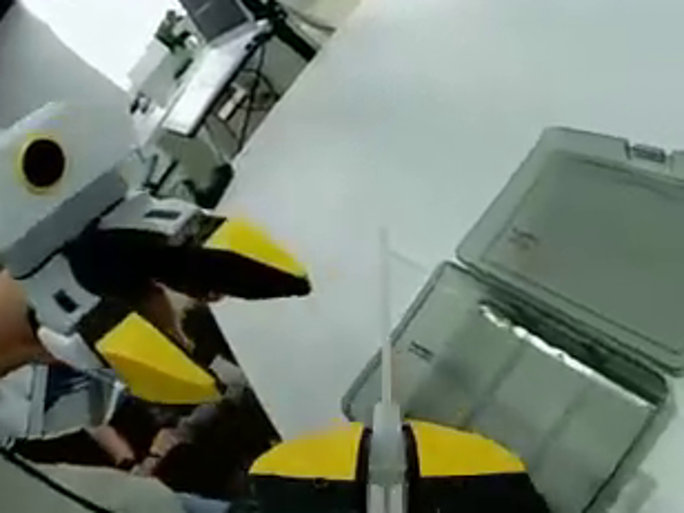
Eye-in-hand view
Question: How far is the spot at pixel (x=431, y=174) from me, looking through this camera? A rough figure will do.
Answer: 41 centimetres

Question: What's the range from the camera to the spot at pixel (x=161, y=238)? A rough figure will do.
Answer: 20 centimetres

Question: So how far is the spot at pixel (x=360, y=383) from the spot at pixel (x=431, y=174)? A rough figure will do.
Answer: 21 centimetres

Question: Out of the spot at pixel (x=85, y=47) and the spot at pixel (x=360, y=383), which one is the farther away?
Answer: the spot at pixel (x=85, y=47)

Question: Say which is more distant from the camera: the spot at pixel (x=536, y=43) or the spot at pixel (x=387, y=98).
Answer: the spot at pixel (x=387, y=98)

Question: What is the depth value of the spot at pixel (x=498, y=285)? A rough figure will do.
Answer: 26 centimetres

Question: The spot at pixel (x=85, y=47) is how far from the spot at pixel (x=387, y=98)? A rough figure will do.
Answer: 405 centimetres

